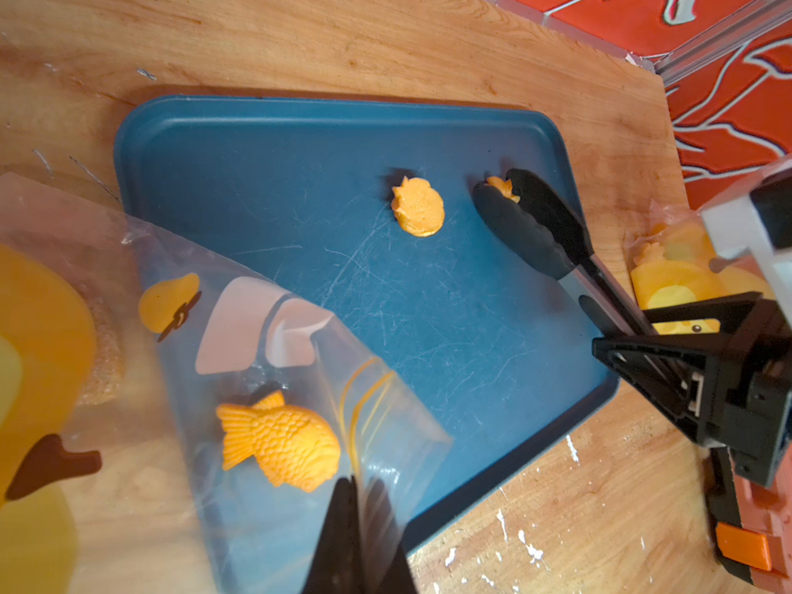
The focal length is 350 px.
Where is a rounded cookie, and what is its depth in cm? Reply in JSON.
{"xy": [418, 208], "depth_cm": 24.1}
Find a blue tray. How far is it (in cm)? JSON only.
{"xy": [291, 159], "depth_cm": 21.9}
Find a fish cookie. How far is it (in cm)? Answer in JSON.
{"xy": [278, 447], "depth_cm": 16.5}
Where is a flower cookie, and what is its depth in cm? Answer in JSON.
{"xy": [504, 188], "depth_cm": 28.3}
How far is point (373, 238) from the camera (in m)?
0.240
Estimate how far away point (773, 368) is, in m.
0.196
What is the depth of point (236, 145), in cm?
20.4
